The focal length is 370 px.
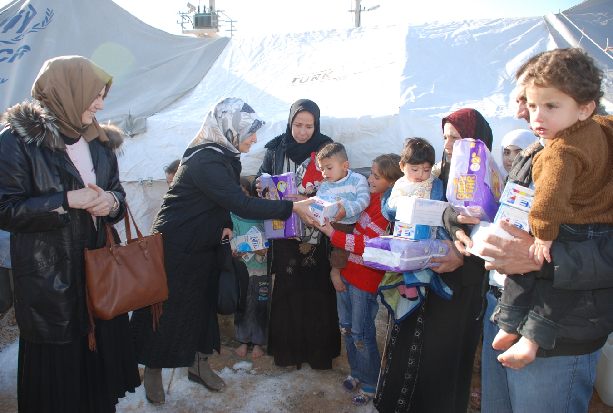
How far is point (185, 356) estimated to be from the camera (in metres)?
2.45

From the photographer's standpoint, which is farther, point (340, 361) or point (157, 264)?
point (340, 361)

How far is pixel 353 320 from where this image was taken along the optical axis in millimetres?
2508

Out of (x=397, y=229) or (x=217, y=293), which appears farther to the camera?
(x=217, y=293)

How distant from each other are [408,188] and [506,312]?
913 mm

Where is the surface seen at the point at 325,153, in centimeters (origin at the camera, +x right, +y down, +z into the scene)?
(13, -36, 253)

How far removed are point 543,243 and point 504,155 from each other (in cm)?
167

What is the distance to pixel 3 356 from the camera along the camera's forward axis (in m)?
3.02

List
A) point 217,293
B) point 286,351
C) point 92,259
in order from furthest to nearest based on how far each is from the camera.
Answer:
point 286,351 → point 217,293 → point 92,259

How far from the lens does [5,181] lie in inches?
66.4

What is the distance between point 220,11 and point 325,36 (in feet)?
29.8

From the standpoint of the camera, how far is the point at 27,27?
437 centimetres

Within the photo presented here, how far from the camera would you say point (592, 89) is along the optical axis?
114 cm

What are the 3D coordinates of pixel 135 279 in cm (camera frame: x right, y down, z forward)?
(-92, 40, 200)

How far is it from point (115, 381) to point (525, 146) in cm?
302

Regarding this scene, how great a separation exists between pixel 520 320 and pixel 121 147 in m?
2.41

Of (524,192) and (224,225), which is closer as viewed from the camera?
(524,192)

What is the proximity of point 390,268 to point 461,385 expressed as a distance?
863 millimetres

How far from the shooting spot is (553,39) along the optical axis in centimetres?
377

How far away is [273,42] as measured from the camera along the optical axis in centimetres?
493

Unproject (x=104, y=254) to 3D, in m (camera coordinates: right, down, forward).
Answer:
(-1.03, 0.25, 1.90)

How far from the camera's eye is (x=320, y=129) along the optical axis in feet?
10.8

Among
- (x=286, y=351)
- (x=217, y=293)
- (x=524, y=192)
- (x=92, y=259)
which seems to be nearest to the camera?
(x=524, y=192)
